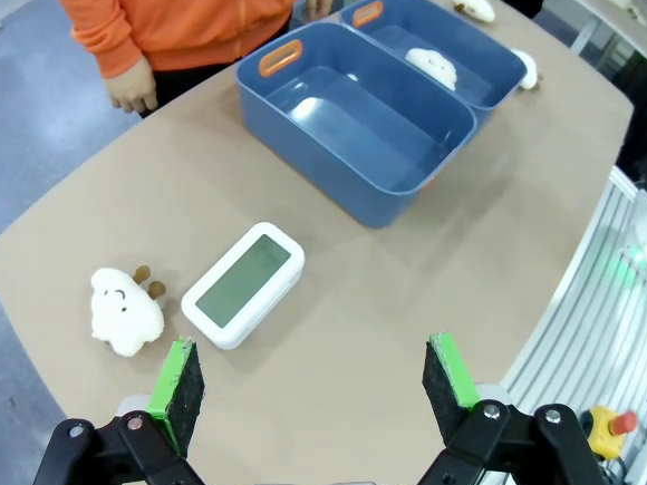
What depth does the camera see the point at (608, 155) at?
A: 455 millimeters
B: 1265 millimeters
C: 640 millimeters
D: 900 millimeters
C
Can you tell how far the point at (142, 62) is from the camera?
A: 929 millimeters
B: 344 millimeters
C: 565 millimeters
C
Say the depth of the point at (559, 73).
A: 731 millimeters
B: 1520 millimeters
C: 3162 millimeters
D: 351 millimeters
A
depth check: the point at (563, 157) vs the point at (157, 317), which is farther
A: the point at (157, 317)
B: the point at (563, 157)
B
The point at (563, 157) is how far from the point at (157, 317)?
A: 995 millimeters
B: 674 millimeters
B
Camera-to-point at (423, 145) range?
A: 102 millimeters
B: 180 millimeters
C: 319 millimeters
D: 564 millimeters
D
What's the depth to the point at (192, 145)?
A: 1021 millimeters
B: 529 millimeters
B
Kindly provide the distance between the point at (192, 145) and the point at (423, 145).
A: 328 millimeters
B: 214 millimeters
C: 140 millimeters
A
